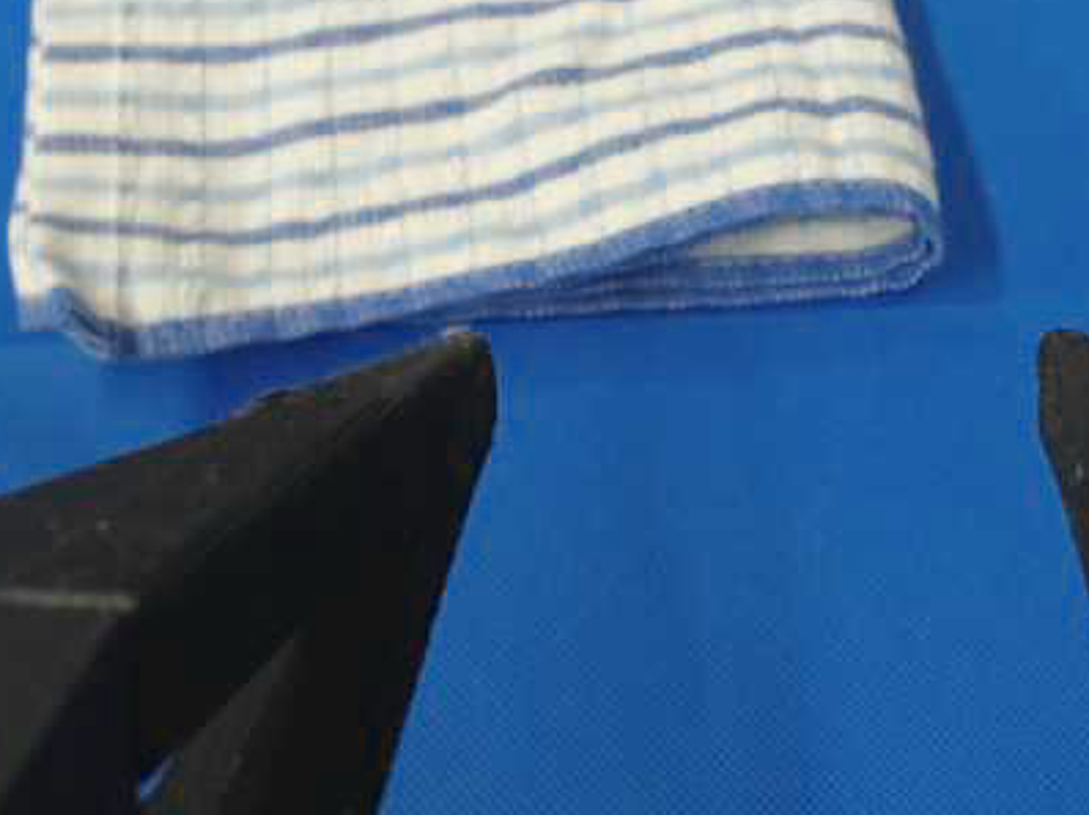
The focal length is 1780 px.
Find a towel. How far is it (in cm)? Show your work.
Pixel: (473, 72)
Edges: (22, 117), (908, 45)
Span in pixels = √((908 − 22)² + (117 − 45)²) = 889 px
Physical span ≈ 18.3 cm
Distance = focal length × physical span ÷ span in pixels = 1780 × 18.3 ÷ 889 = 36.6 cm
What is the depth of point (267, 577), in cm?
10.3
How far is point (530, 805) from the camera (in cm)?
28.7
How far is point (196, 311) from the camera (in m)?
0.334
